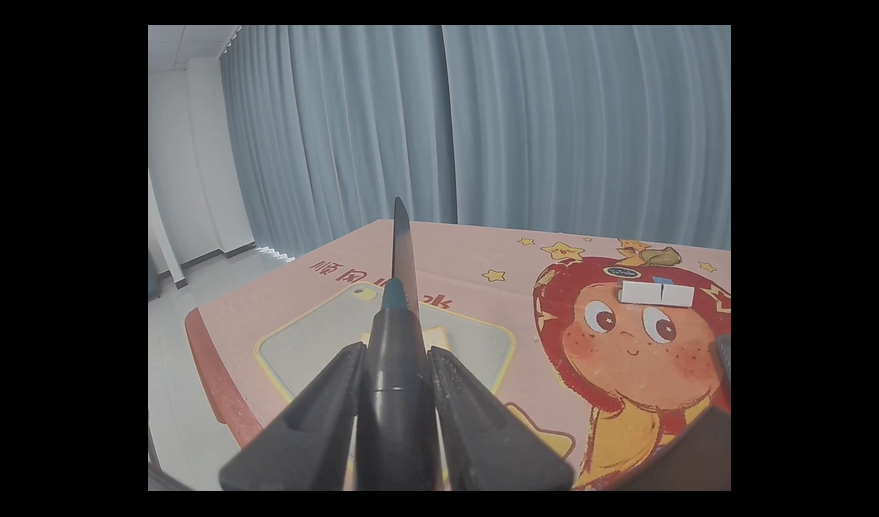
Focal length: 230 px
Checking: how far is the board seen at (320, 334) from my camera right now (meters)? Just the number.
0.255
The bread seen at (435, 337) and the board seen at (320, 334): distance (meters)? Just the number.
0.141
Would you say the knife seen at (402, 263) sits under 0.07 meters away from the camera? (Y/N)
N
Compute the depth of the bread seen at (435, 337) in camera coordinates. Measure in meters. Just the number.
0.241
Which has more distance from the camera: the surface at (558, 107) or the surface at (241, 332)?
surface at (558, 107)
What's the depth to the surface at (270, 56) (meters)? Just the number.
1.145
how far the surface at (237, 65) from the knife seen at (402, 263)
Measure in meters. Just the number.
3.251
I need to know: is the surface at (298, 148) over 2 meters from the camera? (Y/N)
N
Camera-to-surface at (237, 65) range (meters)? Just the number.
1.347
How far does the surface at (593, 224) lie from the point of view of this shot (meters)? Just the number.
0.886
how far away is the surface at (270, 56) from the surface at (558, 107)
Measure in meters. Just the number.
2.228
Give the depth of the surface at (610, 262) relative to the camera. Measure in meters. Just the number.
0.374
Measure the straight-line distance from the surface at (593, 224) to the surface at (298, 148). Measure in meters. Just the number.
1.949
